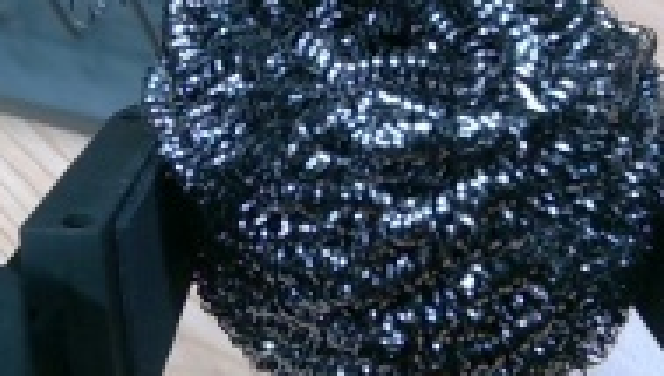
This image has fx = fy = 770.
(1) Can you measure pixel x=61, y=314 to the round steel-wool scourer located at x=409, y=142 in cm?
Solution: Estimated: 3.5 cm.
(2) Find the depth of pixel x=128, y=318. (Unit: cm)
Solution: That's 7.3 cm.
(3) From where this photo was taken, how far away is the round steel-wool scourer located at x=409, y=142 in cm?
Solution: Somewhere near 7.0 cm.
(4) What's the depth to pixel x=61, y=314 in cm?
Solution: The depth is 7.1 cm.
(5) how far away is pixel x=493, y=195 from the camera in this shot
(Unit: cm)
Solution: The camera is 7.1 cm from pixel x=493, y=195.
